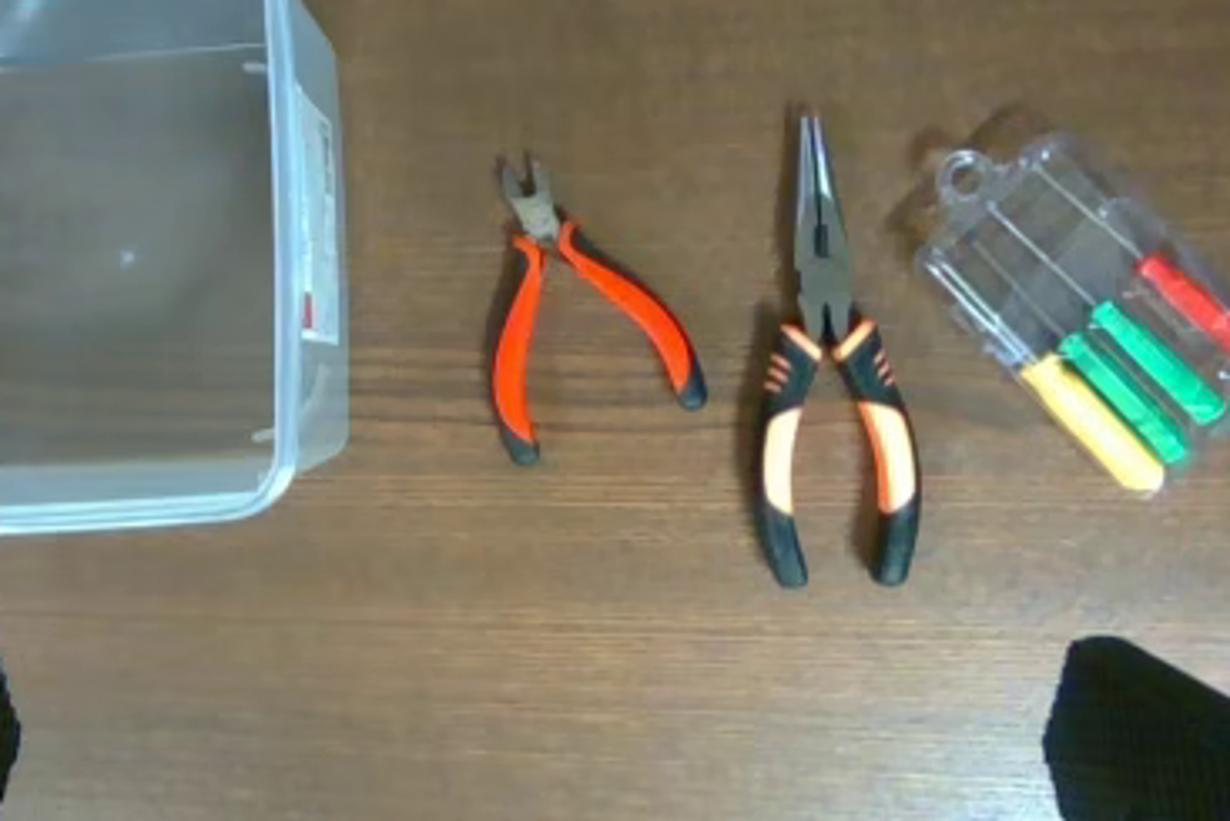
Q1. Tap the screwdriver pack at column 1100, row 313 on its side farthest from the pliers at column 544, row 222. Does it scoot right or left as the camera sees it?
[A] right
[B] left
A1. B

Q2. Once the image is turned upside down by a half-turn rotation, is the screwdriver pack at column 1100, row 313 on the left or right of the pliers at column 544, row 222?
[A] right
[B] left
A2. B

